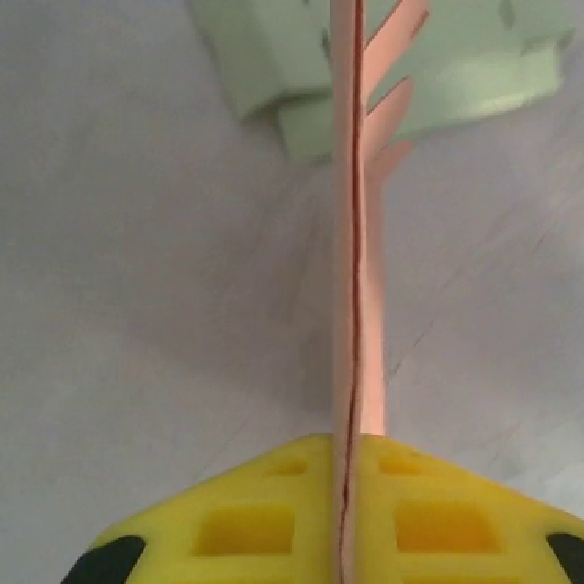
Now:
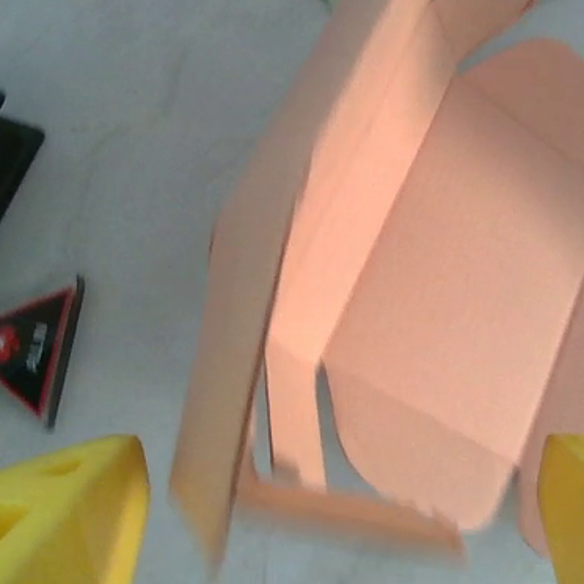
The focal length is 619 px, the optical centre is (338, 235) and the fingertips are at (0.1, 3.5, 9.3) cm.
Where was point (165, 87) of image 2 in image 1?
[66, 153]
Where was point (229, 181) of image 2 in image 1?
[116, 257]
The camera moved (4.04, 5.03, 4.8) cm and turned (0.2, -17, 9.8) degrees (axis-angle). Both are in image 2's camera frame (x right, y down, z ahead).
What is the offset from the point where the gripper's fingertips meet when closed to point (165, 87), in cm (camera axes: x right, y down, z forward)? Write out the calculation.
Same point in image 1: (66, 153)
Lens distortion: small
With the camera's turn undone = (66, 153) rotated by (-0.2, 17, -9.8) degrees = (256, 190)
Disparity in y = 190 - 87 = 103 px
Pixels from centre = 190 - 235 = -45 px
Depth = (focal length * move down - pixels from centre * move ahead) / disparity = (619 * 5.03 - (-45) * 4.8) / 103 = (3113.57 - (-216)) / 103 = 3329.57 / 103 = 32.3 cm
Right of the camera = (x - centre x) * depth / focal length = (165 - 338) * 32.3 / 619 = -9.0 cm
Down from the camera = (y - centre y) * depth / focal length = (87 - 235) * 32.3 / 619 = -7.7 cm
Offset = (right, down, depth) - fingertips = (-9.0, -7.7, 32.3) - (0.1, 3.5, 9.3) = (-9.1, -11.2, 23.0) cm
Between the fingers? no
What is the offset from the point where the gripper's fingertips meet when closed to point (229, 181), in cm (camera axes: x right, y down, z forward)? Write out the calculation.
Same point in image 1: (116, 257)
Lens distortion: small
With the camera's turn undone = (116, 257) rotated by (-0.2, 17, -9.8) degrees = (314, 278)
Disparity in y = 278 - 181 = 97 px
Pixels from centre = 278 - 235 = 43 px
Depth = (focal length * move down - pixels from centre * move ahead) / disparity = (619 * 5.03 - 43 * 4.8) / 97 = (3113.57 - 206.4) / 97 = 2907.17 / 97 = 30.0 cm
Right of the camera = (x - centre x) * depth / focal length = (229 - 338) * 30.0 / 619 = -5.3 cm
Down from the camera = (y - centre y) * depth / focal length = (181 - 235) * 30.0 / 619 = -2.6 cm
Offset = (right, down, depth) - fingertips = (-5.3, -2.6, 30.0) - (0.1, 3.5, 9.3) = (-5.4, -6.1, 20.7) cm
Between the fingers? no
